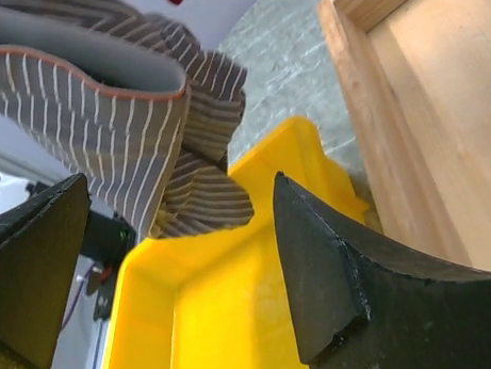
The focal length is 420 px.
Input: Would lifting the underwear seen at (48, 82) straight up in the picture leave it on the right side of the image?
Output: No.
Input: Nudging the underwear seen at (48, 82) so it sits nearer the image's vertical centre line means moving it which way, left or right?
Output: Right.
